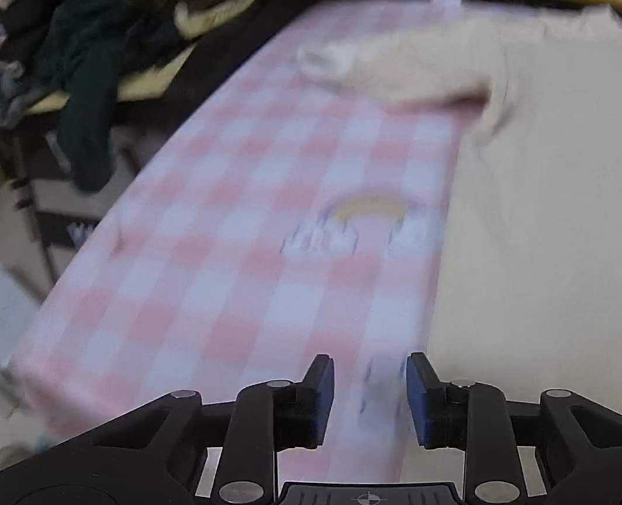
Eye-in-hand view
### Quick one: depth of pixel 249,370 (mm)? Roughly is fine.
200 mm.

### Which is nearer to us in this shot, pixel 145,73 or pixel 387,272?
Pixel 387,272.

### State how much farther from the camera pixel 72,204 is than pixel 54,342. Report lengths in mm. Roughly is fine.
721 mm.

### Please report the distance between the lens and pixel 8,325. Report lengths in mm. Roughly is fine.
1166 mm.

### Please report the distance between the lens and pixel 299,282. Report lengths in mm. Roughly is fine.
229 mm.

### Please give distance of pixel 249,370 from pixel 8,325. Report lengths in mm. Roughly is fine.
1385 mm.

